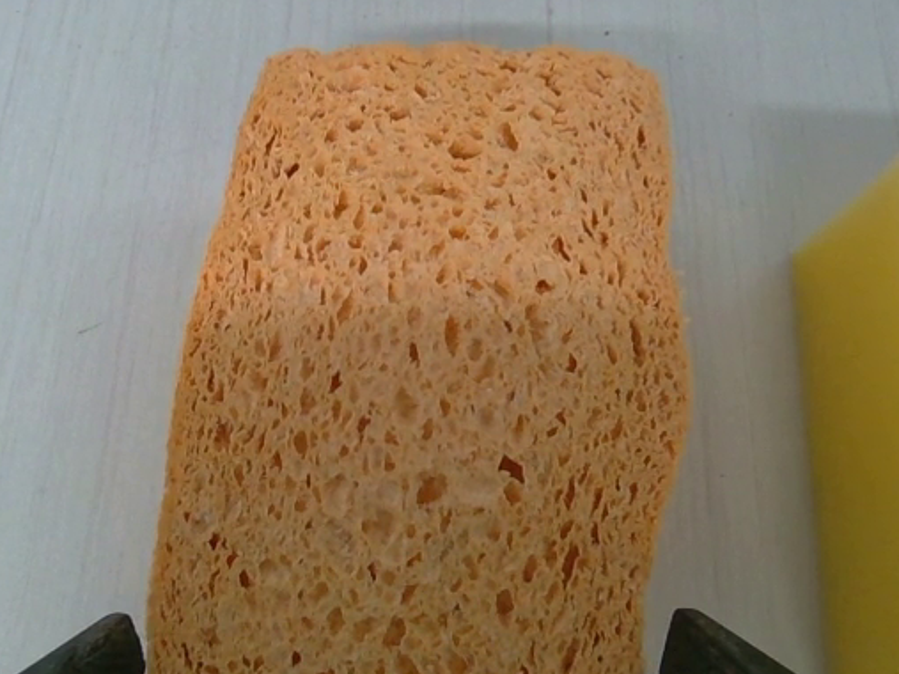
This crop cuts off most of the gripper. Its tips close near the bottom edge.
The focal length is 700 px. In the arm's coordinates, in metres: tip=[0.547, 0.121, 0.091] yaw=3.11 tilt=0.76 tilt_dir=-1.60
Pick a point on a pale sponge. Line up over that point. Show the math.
Pale sponge: pixel (429, 414)
Where the gripper would land: (402, 650)
Gap right in the image ≈ 0.004 m
Gap up in the image ≈ 0.028 m
Image right, in the arm's axes = (cos(yaw), sin(yaw)) = (cos(3.11), sin(3.11)) = (-1.000, 0.032)
Image up, in the arm's axes = (-sin(yaw), cos(yaw)) = (-0.032, -1.000)
Move = gap right × image right + gap up × image up = 0.004 × (-1.000, 0.032) + 0.028 × (-0.032, -1.000) = (-0.005, -0.028) m
Goal = tip + move = (0.547, 0.121) + (-0.005, -0.028) = (0.542, 0.093) m
Distance to move = √((-0.005)² + (-0.028)²) = 0.028 m
Lined up to begin with (within 0.02 m)? 0.028 ≥ 0.02, so no
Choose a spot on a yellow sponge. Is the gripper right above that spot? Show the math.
Yellow sponge: pixel (871, 275)
Where the gripper would land: (402, 650)
Gap right in the image ≈ 0.073 m
Gap up in the image ≈ 0.053 m
Image right, in the arm's axes = (cos(yaw), sin(yaw)) = (cos(3.11), sin(3.11)) = (-1.000, 0.032)
Image up, in the arm's axes = (-sin(yaw), cos(yaw)) = (-0.032, -1.000)
Move = gap right × image right + gap up × image up = 0.073 × (-1.000, 0.032) + 0.053 × (-0.032, -1.000) = (-0.075, -0.051) m
Goal = tip + move = (0.547, 0.121) + (-0.075, -0.051) = (0.472, 0.070) m
Distance to move = √((-0.075)² + (-0.051)²) = 0.091 m
Lined up (within 0.02 m)? 0.091 ≥ 0.02, so no
